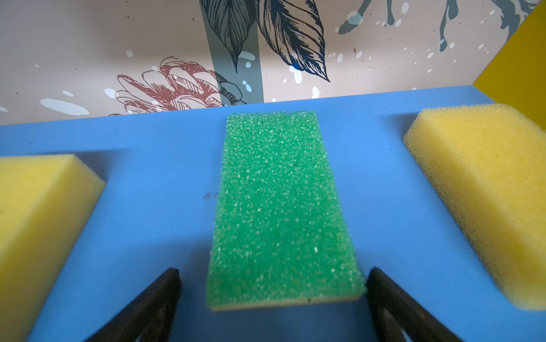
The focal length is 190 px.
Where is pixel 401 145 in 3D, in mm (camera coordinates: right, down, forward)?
(103, -16, 154)

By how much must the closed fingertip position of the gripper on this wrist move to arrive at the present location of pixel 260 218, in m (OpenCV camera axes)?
(-0.005, -0.027, 0.003)

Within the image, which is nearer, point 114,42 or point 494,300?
point 494,300

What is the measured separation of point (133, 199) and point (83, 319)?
0.060 m

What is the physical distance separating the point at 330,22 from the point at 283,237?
0.366m

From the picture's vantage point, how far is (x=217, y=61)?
34.2 centimetres

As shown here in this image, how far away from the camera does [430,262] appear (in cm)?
10.4

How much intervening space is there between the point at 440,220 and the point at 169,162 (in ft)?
0.610

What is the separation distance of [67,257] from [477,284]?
8.57 inches

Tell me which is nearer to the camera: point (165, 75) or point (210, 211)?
point (210, 211)

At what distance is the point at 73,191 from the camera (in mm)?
112

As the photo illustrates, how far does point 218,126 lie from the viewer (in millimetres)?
169

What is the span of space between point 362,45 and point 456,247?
14.53 inches

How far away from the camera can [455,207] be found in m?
0.116

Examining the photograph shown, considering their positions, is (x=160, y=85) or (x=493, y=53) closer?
(x=160, y=85)

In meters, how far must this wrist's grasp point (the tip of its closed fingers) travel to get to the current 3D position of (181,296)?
0.045

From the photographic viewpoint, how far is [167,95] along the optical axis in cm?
37.0

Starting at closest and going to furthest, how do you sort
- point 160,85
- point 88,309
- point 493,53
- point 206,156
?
1. point 88,309
2. point 206,156
3. point 160,85
4. point 493,53

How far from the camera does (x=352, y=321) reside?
8.9cm

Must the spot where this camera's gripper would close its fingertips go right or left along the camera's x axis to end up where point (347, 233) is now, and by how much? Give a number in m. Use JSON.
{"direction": "right", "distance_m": 0.037}

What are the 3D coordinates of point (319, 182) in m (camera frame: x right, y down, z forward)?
(0.027, 0.008, 0.109)

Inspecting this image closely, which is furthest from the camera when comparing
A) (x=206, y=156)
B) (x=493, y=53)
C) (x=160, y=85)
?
(x=493, y=53)

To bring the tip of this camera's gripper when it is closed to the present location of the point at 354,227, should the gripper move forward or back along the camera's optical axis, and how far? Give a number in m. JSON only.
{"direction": "forward", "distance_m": 0.021}

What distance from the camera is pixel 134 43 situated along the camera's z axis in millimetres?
303

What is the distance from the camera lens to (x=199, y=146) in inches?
6.14

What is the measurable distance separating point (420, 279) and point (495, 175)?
6.7cm

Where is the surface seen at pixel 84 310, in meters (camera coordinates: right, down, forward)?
(-0.090, 0.064, 0.093)
